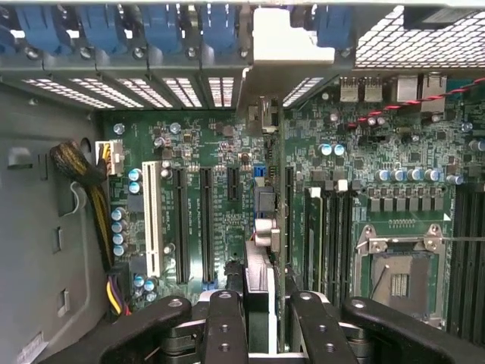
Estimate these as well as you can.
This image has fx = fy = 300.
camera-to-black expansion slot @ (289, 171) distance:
22.3 cm
